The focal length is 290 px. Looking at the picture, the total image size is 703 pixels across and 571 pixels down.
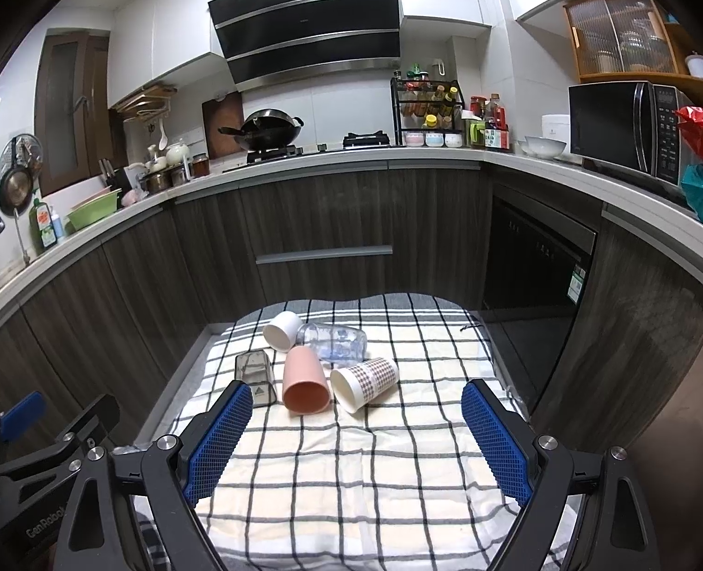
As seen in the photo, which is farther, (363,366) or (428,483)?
(363,366)

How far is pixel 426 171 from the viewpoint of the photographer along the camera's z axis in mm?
992

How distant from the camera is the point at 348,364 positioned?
1.657 feet

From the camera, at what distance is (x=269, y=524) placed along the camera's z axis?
0.253m

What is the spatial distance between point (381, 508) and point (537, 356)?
676 millimetres

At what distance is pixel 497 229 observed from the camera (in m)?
0.969

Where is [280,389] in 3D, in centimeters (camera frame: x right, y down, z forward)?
(-12.7, 18.3, 47.4)

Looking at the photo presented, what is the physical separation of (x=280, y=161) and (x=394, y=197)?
0.454 m

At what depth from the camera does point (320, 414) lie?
417 millimetres

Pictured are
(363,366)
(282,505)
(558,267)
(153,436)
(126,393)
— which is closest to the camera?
(282,505)

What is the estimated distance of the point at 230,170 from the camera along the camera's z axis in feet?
3.538

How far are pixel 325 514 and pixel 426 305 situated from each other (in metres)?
0.502

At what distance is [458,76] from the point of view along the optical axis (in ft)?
3.677

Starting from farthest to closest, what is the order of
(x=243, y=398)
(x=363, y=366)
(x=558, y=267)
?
(x=558, y=267) > (x=363, y=366) > (x=243, y=398)

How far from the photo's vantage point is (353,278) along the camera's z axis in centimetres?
123.1

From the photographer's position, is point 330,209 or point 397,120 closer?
point 330,209

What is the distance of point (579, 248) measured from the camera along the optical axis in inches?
19.12

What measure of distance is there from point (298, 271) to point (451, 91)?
1.142 metres

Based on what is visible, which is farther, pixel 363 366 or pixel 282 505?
pixel 363 366

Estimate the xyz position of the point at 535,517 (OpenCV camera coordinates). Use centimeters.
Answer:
(4.3, 5.3, 3.9)

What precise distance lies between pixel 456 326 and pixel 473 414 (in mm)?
516

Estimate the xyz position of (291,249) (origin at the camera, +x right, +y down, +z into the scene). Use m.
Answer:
(-0.255, -0.154, 1.186)

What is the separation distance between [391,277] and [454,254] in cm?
28.9
